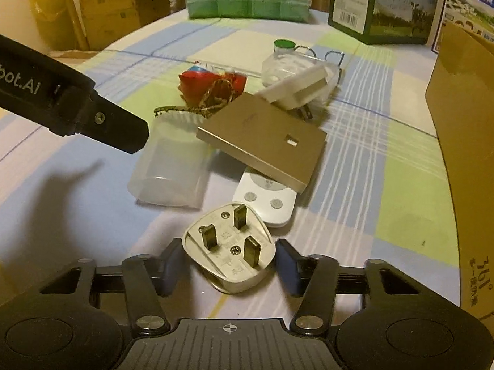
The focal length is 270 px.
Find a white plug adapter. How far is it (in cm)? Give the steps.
Location: (231, 243)
Edges: (203, 271), (263, 222)
Size in pixels = √((263 − 203)² + (271 − 222)²) = 77 px
Real size ≈ 4.5 cm
Distance from the camera = focal length × real size / size in pixels = 270 × 4.5 / 77 = 15.8 cm
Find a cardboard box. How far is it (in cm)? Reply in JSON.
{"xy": [114, 10], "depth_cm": 97.9}
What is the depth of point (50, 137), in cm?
25.4
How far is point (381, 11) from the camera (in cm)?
38.3
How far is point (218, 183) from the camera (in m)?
0.208
